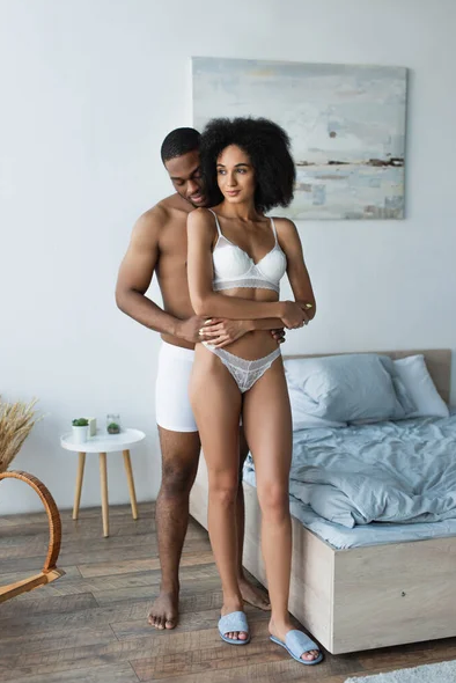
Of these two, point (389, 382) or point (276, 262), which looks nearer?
point (276, 262)

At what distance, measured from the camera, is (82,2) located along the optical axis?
13.1 ft

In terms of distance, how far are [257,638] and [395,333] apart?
229 centimetres

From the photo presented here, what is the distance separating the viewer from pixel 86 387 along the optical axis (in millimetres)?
4192

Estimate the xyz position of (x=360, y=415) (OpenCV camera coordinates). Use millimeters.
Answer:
(595, 330, 3969)

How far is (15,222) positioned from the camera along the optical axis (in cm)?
403

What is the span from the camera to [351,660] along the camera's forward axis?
2.57m

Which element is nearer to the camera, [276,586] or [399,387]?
[276,586]

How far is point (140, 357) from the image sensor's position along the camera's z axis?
425 centimetres

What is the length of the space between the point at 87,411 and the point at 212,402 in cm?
172

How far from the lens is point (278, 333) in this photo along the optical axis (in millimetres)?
2707

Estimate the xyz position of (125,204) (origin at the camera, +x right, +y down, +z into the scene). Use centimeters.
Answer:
(-48, -65, 416)

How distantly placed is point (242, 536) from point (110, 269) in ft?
5.39

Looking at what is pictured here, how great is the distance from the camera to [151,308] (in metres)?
2.79

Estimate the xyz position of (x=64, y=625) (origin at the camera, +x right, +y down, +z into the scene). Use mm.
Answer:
(-523, 907, 2822)

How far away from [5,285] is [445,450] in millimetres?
2069

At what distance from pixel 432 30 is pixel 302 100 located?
82cm

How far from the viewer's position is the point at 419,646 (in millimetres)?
2656

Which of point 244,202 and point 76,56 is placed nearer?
point 244,202

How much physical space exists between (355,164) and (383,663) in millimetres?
2638

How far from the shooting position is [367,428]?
3885 mm
